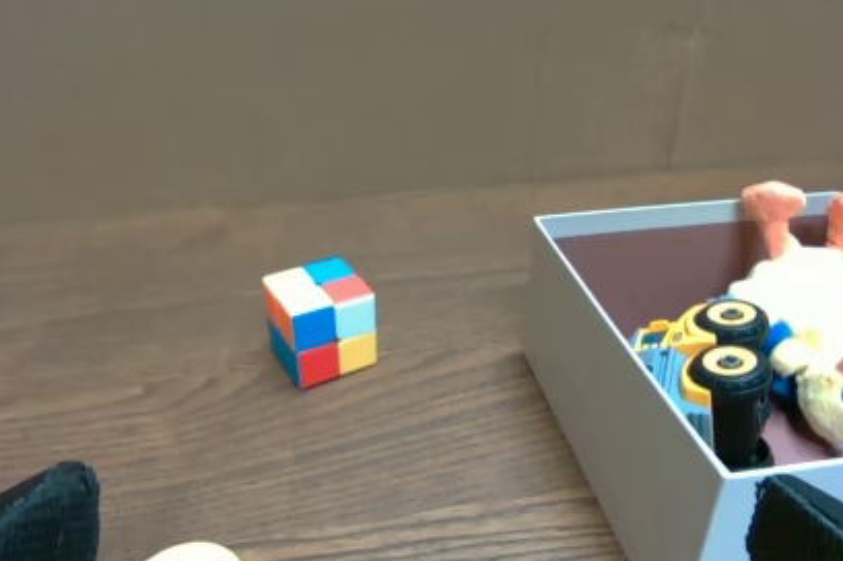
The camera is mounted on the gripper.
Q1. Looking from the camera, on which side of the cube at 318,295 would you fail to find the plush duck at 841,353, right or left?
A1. Left

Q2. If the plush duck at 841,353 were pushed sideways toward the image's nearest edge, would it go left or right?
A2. Right

